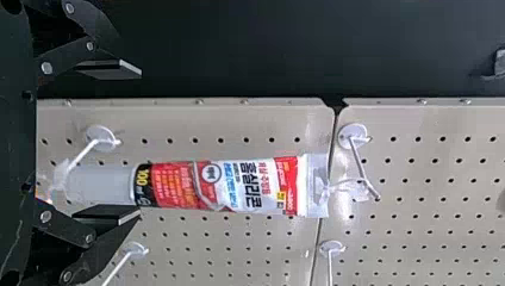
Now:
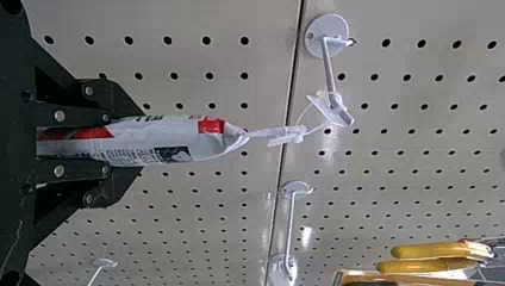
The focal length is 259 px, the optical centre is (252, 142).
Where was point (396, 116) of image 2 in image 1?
[407, 187]
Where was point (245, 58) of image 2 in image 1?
[298, 150]
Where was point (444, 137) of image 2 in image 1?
[449, 203]
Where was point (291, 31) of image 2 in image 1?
[328, 134]
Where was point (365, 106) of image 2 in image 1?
[382, 181]
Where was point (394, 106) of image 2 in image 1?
[405, 180]
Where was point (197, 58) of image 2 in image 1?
[263, 150]
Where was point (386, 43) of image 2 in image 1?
[393, 139]
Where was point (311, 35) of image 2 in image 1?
[342, 135]
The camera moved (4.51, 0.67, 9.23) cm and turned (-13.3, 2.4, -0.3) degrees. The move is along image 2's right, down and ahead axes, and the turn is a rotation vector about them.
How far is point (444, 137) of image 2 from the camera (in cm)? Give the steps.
In image 1: (449, 203)
Lens distortion: small
With the camera's turn undone = (449, 203) rotated by (13.3, -2.4, 0.3) degrees = (427, 142)
Disparity in x = 427 - 444 = -17 px
Pixels from centre = 427 - 252 = 175 px
Depth = (focal length · move right - pixels from centre · move ahead) / disparity = (259 · 4.51 - 175 · 9.23) / (-17) = (1168.09 - 1615.25) / (-17) = -447.16 / (-17) = 26.3 cm
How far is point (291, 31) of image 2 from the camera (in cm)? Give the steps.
In image 1: (328, 134)
Lens distortion: small
With the camera's turn undone = (328, 134) rotated by (13.3, -2.4, 0.3) degrees = (319, 73)
Disparity in y = 73 - 31 = 42 px
Pixels from centre = 73 - 142 = -69 px
Depth = (focal length · move down - pixels from centre · move ahead) / disparity = (259 · 0.67 - (-69) · 9.23) / 42 = (173.53 - (-636.87)) / 42 = 810.4 / 42 = 19.3 cm
